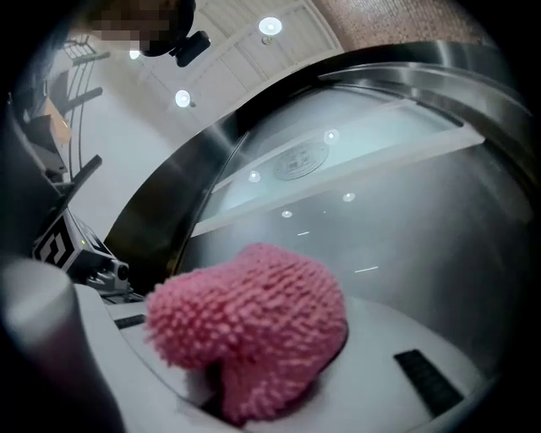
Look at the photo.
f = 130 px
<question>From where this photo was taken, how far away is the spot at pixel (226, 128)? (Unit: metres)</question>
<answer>0.783 m.</answer>
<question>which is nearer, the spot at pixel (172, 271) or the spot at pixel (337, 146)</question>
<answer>The spot at pixel (337, 146).</answer>
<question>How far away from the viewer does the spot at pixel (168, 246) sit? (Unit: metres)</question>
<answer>0.351 m.</answer>
